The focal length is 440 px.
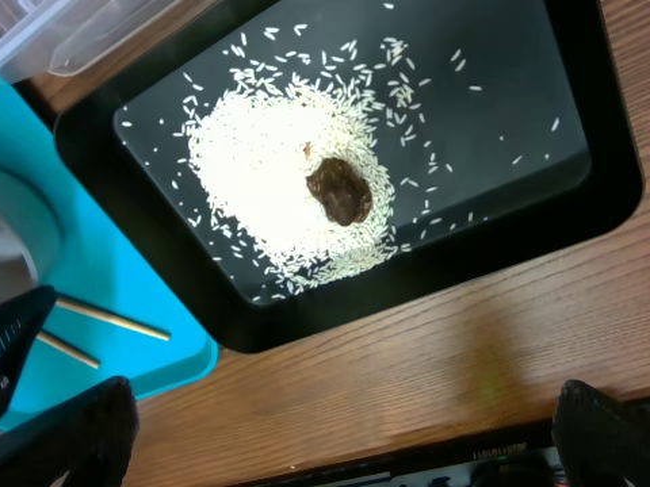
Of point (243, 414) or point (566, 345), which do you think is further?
point (243, 414)

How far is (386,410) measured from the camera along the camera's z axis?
37.5cm

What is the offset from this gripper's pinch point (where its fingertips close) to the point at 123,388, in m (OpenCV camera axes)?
(-0.046, -0.004, -0.002)

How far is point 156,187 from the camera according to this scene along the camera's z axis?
0.961 ft

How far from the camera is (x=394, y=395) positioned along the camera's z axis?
14.33 inches

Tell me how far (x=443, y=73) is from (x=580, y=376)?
249mm

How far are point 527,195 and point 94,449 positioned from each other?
9.73 inches

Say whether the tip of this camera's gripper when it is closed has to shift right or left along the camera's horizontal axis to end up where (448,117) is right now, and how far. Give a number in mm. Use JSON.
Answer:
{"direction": "right", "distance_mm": 65}

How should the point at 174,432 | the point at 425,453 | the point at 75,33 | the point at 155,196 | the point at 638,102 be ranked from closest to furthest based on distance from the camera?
1. the point at 638,102
2. the point at 75,33
3. the point at 155,196
4. the point at 425,453
5. the point at 174,432

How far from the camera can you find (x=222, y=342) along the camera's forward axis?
0.30 metres

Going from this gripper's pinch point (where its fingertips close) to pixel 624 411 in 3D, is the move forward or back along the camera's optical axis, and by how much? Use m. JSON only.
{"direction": "back", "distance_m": 0.021}

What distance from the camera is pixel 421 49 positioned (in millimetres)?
224

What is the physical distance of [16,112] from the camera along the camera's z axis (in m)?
0.28

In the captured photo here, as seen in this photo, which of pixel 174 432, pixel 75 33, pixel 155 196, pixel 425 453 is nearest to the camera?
pixel 75 33

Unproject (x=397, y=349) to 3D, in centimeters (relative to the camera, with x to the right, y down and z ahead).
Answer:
(5.6, 8.2, 33.7)

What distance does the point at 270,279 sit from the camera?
317 mm

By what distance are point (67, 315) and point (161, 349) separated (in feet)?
0.27

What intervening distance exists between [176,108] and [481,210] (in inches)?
7.58

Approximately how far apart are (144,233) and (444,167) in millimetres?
192

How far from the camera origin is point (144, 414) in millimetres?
432

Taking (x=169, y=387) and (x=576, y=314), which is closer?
(x=576, y=314)

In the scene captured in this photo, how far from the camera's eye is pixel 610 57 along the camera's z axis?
0.18 metres

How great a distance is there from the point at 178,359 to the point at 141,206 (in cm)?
15.4

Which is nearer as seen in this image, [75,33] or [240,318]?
[75,33]

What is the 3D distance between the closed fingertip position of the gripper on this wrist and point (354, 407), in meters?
0.31

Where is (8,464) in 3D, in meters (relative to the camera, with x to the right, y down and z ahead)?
(-0.044, 0.031, 0.063)

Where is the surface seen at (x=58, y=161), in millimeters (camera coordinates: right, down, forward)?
(-175, -54, 295)
